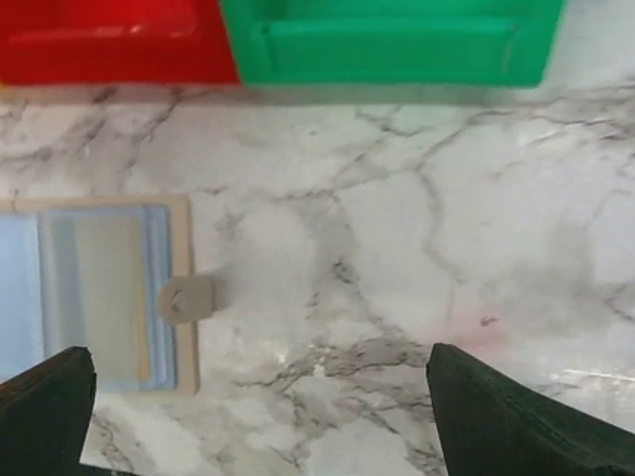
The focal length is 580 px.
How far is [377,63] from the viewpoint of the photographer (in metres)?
0.235

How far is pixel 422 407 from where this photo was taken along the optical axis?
273mm

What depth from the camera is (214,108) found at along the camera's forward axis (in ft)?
0.942

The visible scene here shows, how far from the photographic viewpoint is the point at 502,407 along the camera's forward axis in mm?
98

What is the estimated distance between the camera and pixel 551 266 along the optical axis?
0.260 m

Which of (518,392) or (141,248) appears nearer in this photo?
(518,392)

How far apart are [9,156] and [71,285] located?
8.0 centimetres

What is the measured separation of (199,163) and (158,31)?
6.8 centimetres

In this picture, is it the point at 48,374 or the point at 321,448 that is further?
the point at 321,448

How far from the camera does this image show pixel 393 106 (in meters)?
0.270

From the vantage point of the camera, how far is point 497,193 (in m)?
0.263

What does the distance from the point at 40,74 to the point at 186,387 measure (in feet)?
0.545

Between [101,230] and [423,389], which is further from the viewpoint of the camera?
[101,230]

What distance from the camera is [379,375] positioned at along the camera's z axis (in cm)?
27.7

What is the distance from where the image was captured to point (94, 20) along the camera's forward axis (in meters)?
0.295

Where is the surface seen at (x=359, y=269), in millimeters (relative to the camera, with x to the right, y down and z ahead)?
(20, 15, 276)

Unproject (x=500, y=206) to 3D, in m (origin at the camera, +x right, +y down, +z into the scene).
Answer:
(0.080, -0.013, 0.263)

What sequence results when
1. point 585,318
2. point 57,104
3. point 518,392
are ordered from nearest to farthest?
point 518,392
point 585,318
point 57,104

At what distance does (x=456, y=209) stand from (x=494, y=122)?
0.041 meters

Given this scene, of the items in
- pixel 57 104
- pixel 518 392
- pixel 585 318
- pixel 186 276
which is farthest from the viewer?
pixel 57 104

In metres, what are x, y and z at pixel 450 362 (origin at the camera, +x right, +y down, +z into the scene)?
(0.029, 0.027, 0.126)

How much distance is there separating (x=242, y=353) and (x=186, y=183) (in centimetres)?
9.0

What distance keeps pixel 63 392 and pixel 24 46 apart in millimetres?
196
